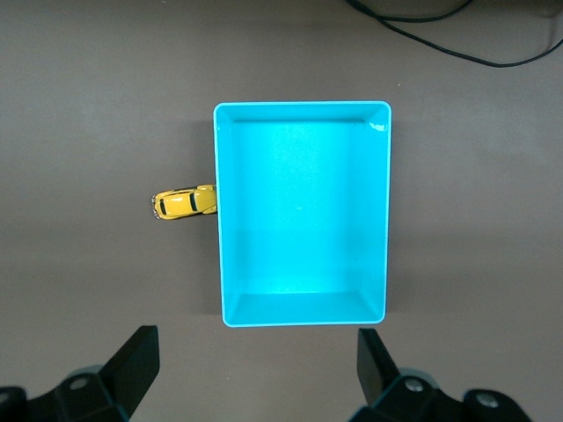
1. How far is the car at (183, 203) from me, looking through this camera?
approximately 53.4 cm
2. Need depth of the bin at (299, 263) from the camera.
approximately 57.9 cm
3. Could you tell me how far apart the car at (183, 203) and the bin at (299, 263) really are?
approximately 21.5 cm
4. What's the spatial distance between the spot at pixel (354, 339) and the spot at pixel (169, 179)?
approximately 42.5 cm
